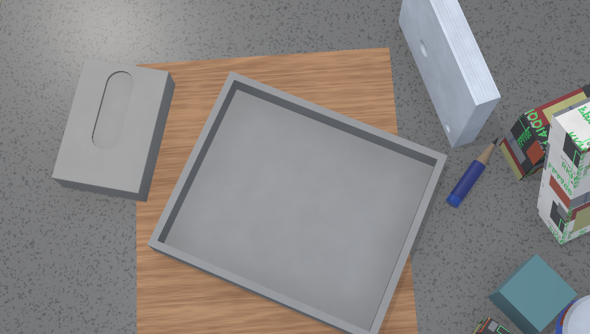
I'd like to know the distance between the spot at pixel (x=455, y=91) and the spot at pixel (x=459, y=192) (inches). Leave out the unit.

4.8

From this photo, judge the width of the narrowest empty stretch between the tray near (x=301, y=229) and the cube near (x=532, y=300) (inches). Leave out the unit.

3.8

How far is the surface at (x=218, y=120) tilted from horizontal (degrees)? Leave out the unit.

88

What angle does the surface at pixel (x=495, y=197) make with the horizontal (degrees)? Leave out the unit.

0

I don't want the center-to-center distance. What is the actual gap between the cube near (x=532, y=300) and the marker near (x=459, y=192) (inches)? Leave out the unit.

3.6

